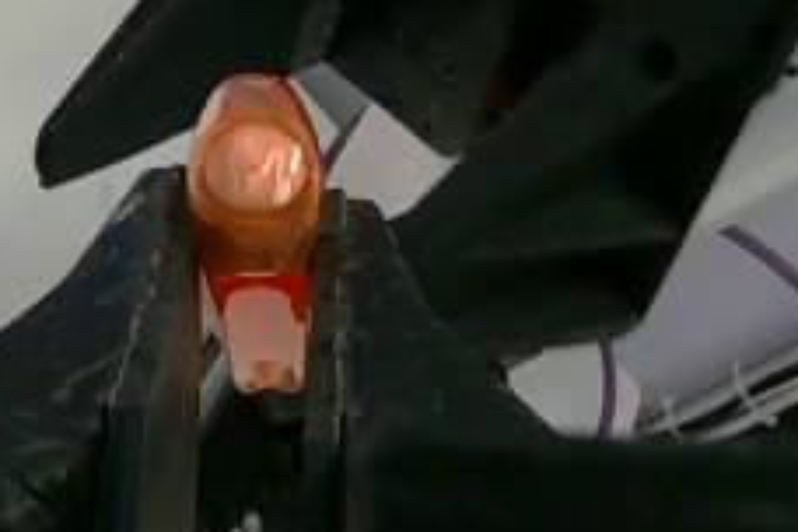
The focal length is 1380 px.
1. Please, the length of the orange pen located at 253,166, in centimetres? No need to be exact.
3 centimetres
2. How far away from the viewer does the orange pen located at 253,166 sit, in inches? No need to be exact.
5 inches
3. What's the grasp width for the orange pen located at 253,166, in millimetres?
11 millimetres
